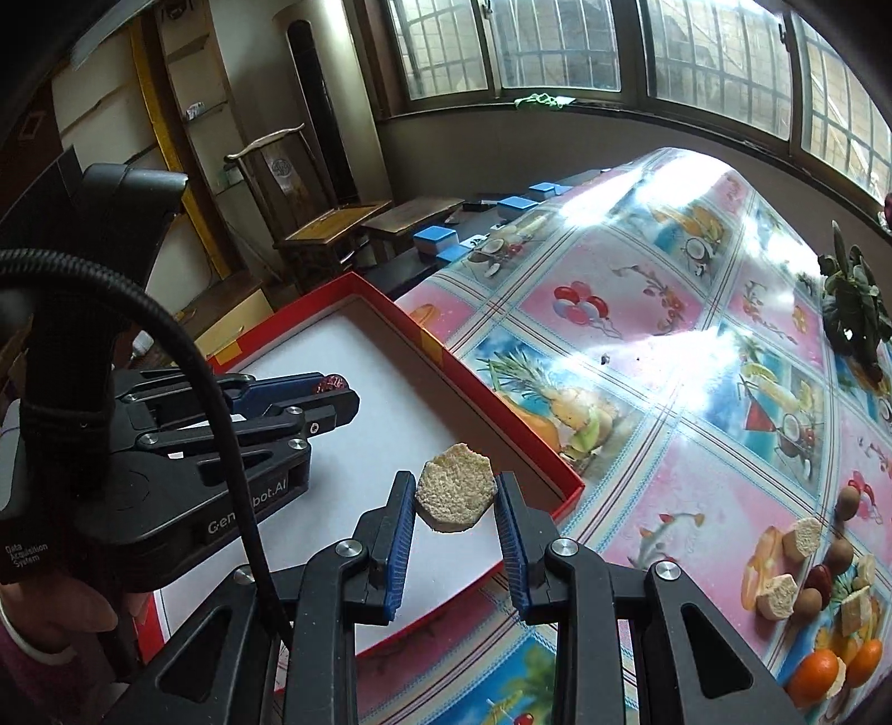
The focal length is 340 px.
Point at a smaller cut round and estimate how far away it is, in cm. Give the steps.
Position in the image: (456, 484)
Opposite edges: (427, 523), (481, 455)
Span in the image = sqrt((481 - 427)^2 + (523 - 455)^2) = 87 px
Real span: about 3.0 cm
Distance from the camera = focal length * real span / span in the image = 340 * 3.0 / 87 = 11.7 cm
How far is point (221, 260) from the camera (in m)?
1.48
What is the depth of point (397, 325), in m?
0.25
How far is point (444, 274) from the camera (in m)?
0.29
